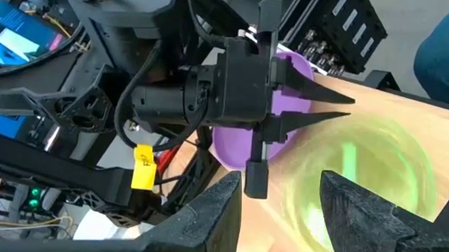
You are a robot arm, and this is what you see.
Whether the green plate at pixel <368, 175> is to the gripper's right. Yes.
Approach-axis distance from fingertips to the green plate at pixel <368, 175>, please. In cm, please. 15.6 cm.
